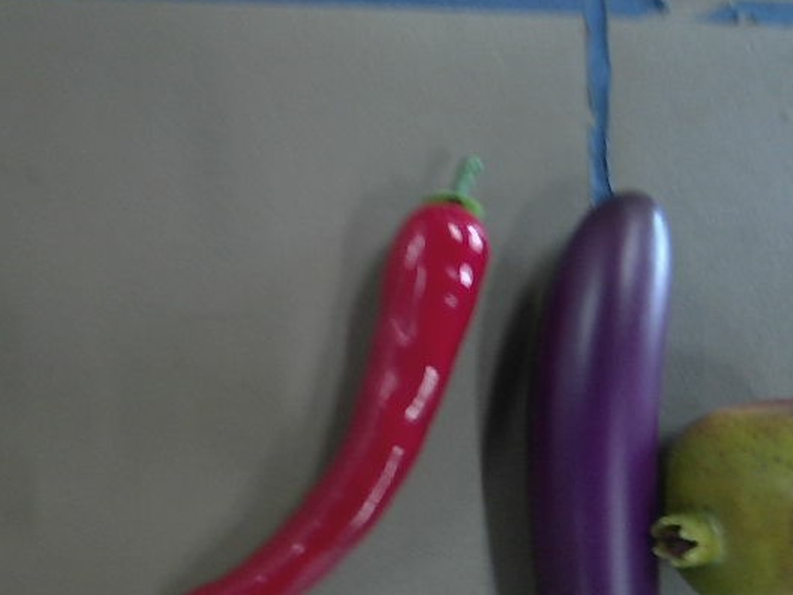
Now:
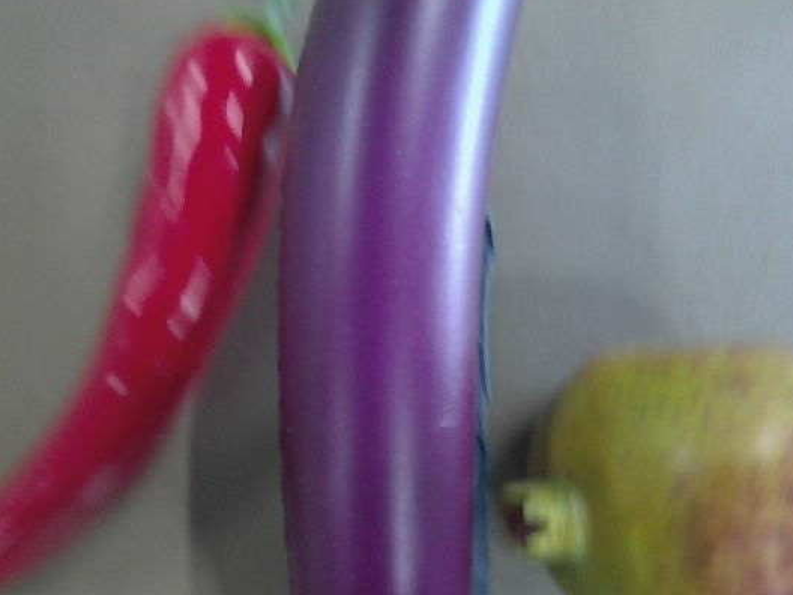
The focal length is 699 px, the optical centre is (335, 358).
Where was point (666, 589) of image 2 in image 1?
[788, 584]
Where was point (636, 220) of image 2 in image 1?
[713, 300]
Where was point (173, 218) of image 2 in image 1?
[407, 341]
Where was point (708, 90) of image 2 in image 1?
[760, 198]
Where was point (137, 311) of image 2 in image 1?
[383, 407]
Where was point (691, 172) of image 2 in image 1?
[751, 261]
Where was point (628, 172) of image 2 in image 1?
[706, 264]
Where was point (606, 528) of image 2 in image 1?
[741, 545]
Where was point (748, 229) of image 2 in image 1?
out of view
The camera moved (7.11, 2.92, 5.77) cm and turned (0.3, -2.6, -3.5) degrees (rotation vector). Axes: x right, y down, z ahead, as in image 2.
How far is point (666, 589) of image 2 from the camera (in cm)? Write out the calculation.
Match in image 1: (788, 584)
Lens distortion: small
Corrected for the turn = (788, 584) rotated by (-0.3, 2.6, 3.5) degrees = (820, 624)
Shift in x = 820 - 666 = 154 px
Pixels from centre = 820 - 335 = 485 px
Depth = (focal length × move right - pixels from centre × move ahead) / shift = (699 × 7.11 - 485 × 5.77) / 154 = (4969.89 - 2798.45) / 154 = 2171.44 / 154 = 14.1 cm
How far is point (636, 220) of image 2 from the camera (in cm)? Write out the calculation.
Match in image 1: (713, 300)
Lens distortion: small
Corrected for the turn = (713, 300) rotated by (-0.3, 2.6, 3.5) degrees = (758, 327)
Shift in x = 758 - 636 = 122 px
Pixels from centre = 758 - 335 = 423 px
Depth = (focal length × move right - pixels from centre × move ahead) / shift = (699 × 7.11 - 423 × 5.77) / 122 = (4969.89 - 2440.71) / 122 = 2529.18 / 122 = 20.7 cm
